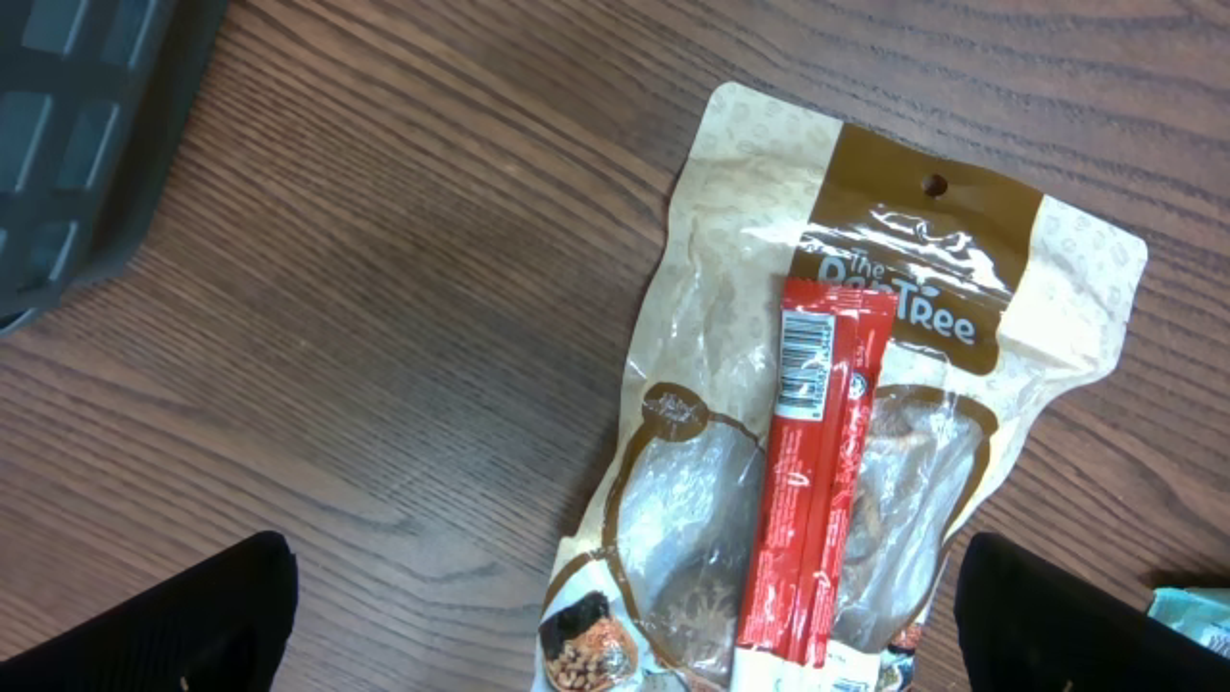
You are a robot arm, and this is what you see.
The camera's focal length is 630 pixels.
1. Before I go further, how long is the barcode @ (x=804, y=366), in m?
About 0.032 metres.
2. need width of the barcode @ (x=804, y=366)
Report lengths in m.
About 0.014 metres.
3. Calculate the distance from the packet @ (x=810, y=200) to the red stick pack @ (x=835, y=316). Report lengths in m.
0.039 metres or so.
